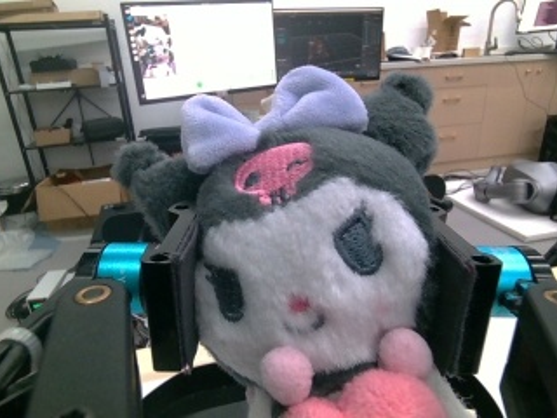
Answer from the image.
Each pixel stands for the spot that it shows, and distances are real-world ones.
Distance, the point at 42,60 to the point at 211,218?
I'd say 3.0 m.

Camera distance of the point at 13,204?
The point at 13,204 sits about 2.5 m away.

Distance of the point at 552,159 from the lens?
Roughly 2.8 m from the viewpoint.

